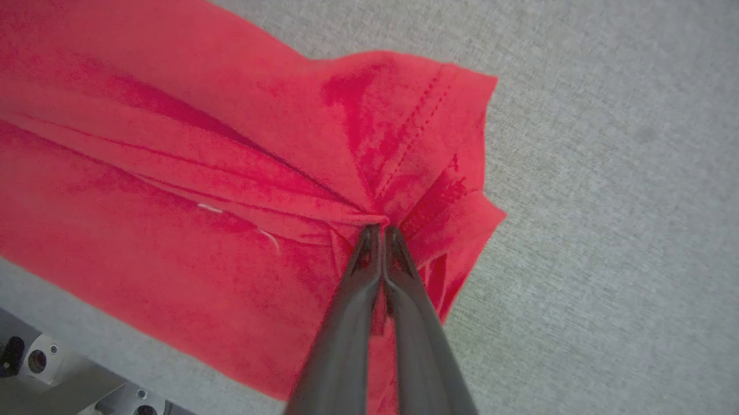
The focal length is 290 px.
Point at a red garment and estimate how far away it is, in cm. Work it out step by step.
Position in the image: (209, 154)
Edge pixels: (189, 353), (271, 36)
Apparent size = sqrt((271 - 189)^2 + (353 - 36)^2) = 327 px
True size ≈ 12.4 cm
Distance = focal length * true size / apparent size = 290 * 12.4 / 327 = 11.0 cm
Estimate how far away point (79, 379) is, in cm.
30.0
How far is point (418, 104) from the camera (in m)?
0.095
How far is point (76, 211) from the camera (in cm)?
10.5
